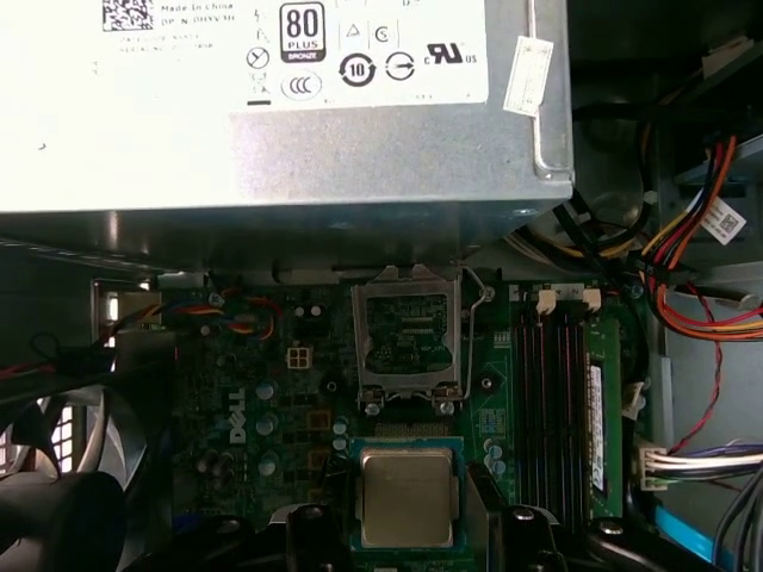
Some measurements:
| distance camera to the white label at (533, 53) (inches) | 3.6 |
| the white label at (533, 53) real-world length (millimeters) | 15 |
